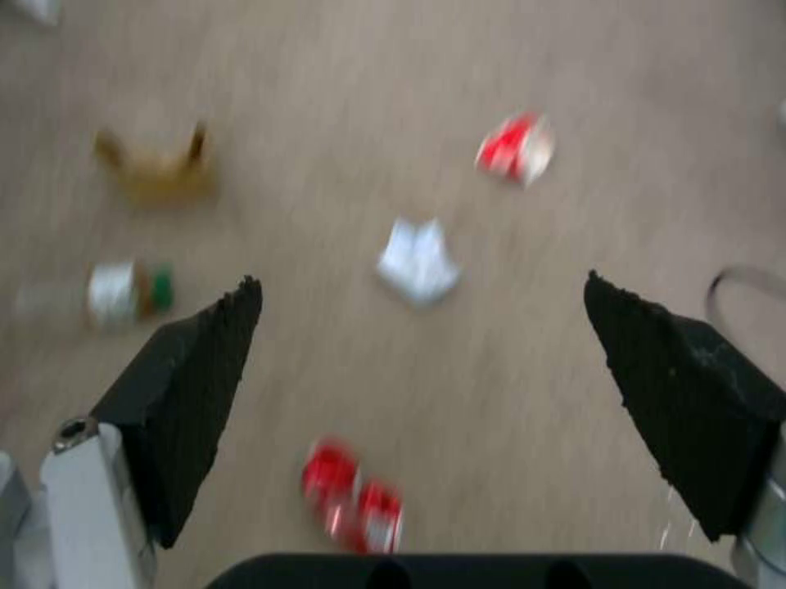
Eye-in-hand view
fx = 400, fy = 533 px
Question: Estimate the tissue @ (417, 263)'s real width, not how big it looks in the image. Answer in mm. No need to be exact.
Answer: 115 mm

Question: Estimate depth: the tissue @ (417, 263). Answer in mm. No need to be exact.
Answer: 623 mm

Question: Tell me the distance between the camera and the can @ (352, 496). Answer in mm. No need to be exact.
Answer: 424 mm

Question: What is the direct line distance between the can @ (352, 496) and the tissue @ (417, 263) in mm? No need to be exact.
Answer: 292 mm

